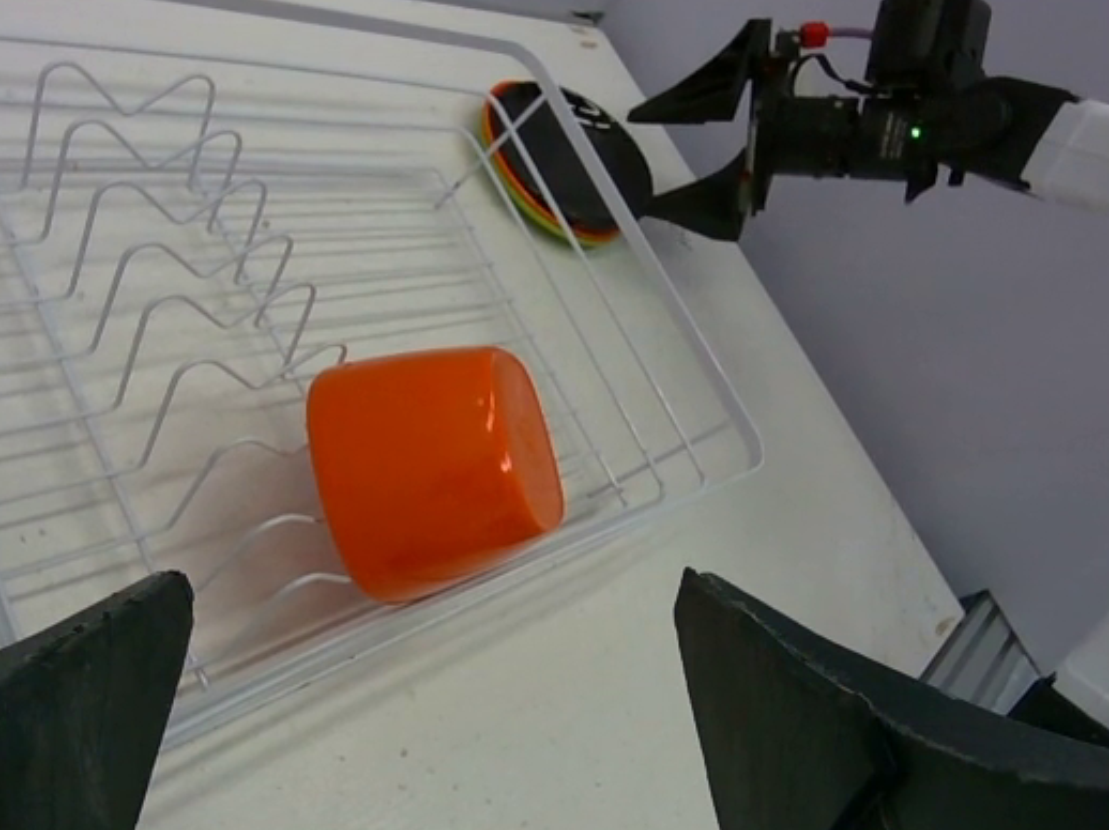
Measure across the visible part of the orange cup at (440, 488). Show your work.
Physical size ≈ 10.0 cm
Opposite edges: (407, 353), (463, 579)
Size in the image = √((463 − 407)² + (579 − 353)²) = 233 px
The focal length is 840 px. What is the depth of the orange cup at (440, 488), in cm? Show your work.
Depth = focal length × physical size ÷ size in the image = 840 × 10.0 ÷ 233 = 36.1 cm
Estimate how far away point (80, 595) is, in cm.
35.2
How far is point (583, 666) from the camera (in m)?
0.495
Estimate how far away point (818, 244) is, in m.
0.833
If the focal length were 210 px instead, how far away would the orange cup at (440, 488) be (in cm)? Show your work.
Depth = focal length × physical size ÷ size in the image = 210 × 10.0 ÷ 233 = 9.0 cm
